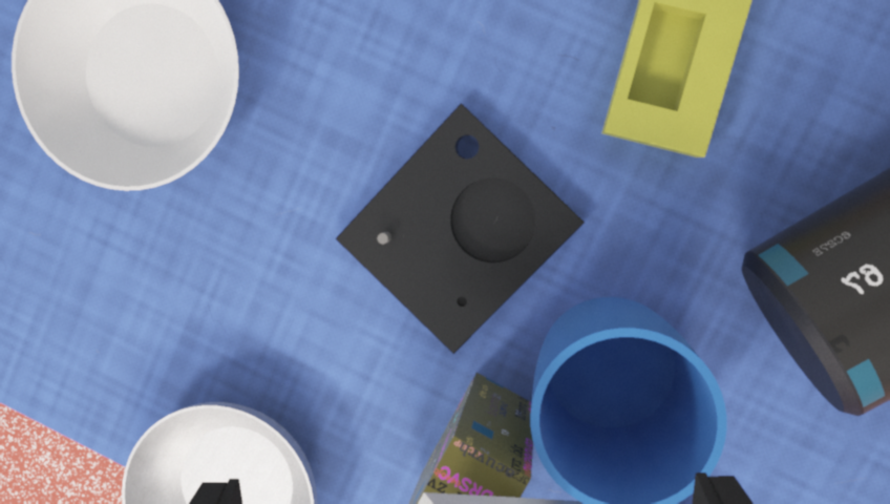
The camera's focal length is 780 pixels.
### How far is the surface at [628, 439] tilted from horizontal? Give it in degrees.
87 deg

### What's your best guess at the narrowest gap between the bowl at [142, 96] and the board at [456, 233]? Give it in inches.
2.6 in

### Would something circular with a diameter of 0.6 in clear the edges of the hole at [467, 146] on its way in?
no

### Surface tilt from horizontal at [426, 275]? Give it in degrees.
0 deg

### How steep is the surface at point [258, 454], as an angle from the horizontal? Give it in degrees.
0 deg

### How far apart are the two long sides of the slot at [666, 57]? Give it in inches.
0.8 in

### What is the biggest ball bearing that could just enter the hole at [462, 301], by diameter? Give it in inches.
0.2 in

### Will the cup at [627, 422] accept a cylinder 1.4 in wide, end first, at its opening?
yes

